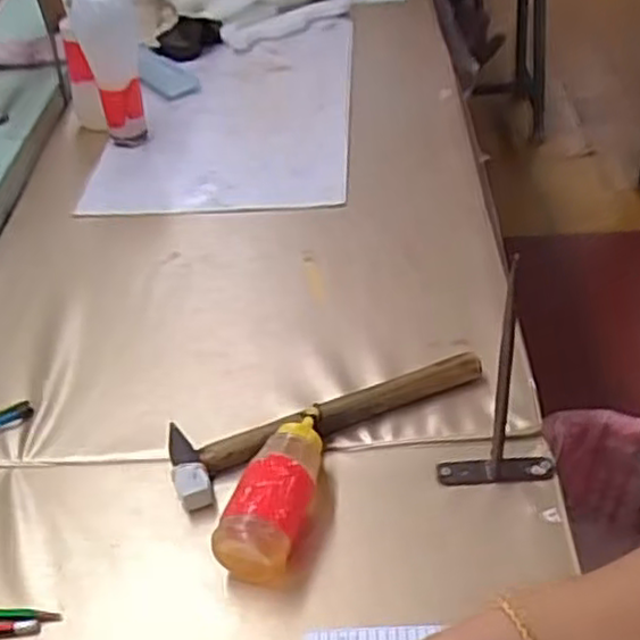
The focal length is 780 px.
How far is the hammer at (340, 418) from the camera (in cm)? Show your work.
Edge pixels: (167, 449), (482, 373)
Actual span across the view ≈ 25.3 cm
Span in the image = √((482 − 167)² + (449 − 373)²) = 324 px
Distance from the camera = focal length × actual span ÷ span in the image = 780 × 25.3 ÷ 324 = 60.9 cm
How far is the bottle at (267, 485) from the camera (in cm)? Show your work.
Edge pixels: (313, 408), (232, 577)
Actual span across the view ≈ 13.2 cm
Span in the image = √((313 − 232)² + (577 − 408)²) = 187 px
Distance from the camera = focal length × actual span ÷ span in the image = 780 × 13.2 ÷ 187 = 55.1 cm
